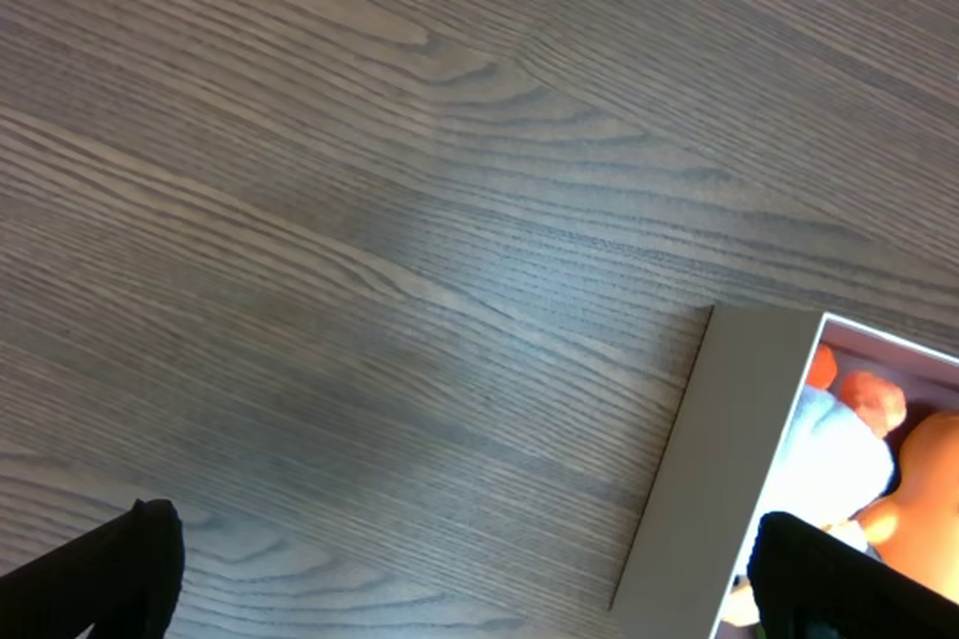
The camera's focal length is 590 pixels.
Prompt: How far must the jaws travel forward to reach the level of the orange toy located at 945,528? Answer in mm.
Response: 153 millimetres

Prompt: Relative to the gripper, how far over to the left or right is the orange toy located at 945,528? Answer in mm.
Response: Right: 247 millimetres

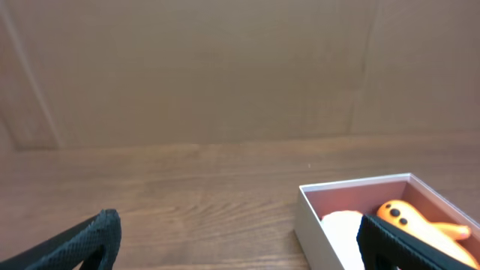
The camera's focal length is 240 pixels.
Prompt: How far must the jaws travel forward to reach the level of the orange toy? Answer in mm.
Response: 159 millimetres

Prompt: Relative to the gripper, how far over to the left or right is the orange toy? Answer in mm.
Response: Right: 262 millimetres

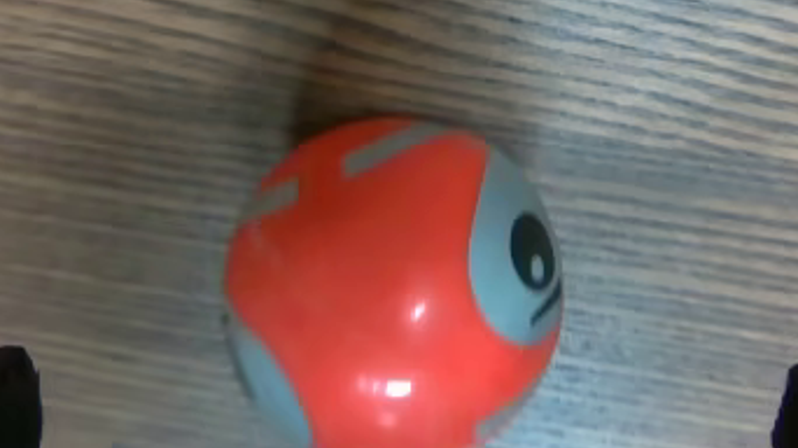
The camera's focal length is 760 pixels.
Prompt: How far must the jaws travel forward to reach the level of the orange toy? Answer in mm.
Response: 15 millimetres

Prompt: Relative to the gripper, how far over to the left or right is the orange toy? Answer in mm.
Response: Left: 2 millimetres

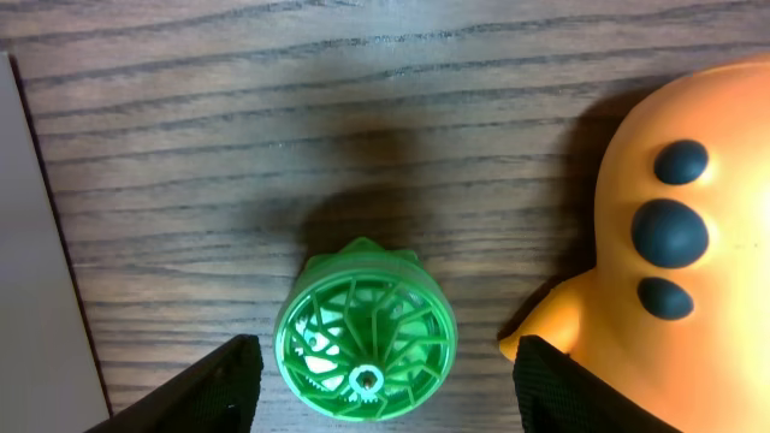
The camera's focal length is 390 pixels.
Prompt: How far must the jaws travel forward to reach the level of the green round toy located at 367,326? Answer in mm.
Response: 8 millimetres

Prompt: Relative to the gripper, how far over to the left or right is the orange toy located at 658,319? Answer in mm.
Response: Right: 61 millimetres

